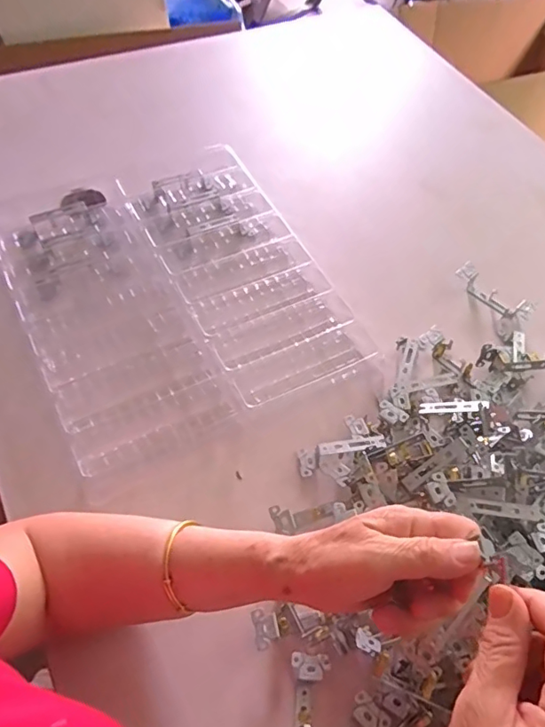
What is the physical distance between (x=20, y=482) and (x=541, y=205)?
78.4 cm

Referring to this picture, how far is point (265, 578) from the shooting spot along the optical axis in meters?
0.325

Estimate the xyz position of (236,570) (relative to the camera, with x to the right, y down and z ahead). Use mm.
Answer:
(-24, 142, 337)

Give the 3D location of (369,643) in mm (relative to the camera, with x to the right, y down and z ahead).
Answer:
(74, 215, 361)

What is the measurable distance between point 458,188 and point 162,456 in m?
0.637

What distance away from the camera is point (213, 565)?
13.49 inches

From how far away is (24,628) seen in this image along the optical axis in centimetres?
38.3

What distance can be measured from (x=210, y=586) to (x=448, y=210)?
0.683 metres

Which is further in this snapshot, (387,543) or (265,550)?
(265,550)

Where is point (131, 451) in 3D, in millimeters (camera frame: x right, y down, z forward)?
(-143, 94, 535)

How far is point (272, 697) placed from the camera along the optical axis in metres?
0.386

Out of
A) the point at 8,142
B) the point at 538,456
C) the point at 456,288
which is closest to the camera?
the point at 538,456

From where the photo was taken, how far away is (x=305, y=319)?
635 millimetres

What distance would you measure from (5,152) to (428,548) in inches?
37.99

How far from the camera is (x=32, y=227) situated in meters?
0.718

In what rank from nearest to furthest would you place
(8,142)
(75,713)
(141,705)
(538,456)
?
1. (75,713)
2. (141,705)
3. (538,456)
4. (8,142)

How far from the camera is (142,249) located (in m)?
0.699

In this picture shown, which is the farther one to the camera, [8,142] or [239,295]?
[8,142]

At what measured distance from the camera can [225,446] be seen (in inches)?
20.60

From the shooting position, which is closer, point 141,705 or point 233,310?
point 141,705

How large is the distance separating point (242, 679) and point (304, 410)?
26.6 centimetres

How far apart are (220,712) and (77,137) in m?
0.965

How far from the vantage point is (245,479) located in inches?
20.05
